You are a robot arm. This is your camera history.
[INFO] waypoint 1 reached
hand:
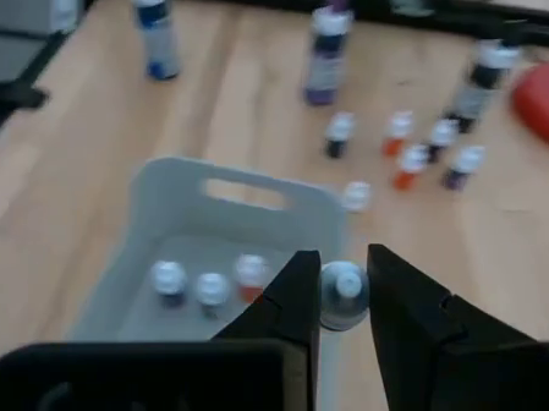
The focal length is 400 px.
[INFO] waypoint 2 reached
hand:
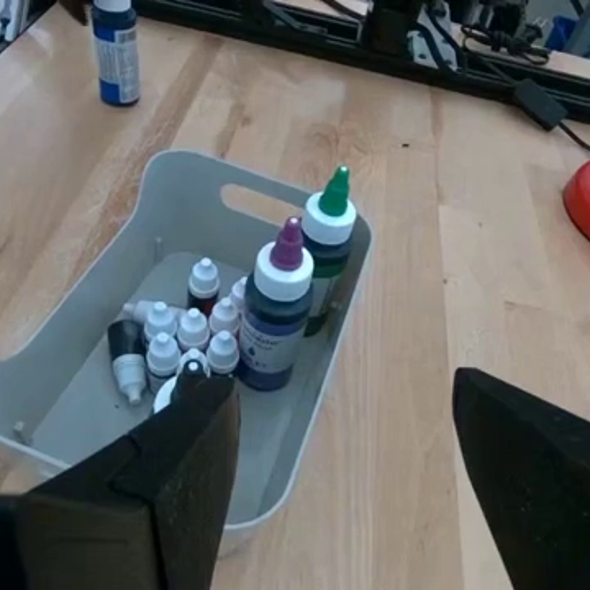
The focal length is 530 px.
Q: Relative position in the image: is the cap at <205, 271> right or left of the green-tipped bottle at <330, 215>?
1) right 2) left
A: 2
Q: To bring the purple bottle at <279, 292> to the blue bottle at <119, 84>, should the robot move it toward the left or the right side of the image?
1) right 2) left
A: 2
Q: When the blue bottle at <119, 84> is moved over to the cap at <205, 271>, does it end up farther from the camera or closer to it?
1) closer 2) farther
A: 1
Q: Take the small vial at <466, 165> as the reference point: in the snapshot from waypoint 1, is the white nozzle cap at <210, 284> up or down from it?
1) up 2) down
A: 2
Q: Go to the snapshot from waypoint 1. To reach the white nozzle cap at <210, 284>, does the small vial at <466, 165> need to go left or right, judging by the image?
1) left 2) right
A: 1
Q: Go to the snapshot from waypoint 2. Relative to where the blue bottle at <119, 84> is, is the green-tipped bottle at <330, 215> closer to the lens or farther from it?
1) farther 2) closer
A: 2
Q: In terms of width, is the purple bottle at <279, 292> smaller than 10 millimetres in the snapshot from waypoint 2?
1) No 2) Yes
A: 1
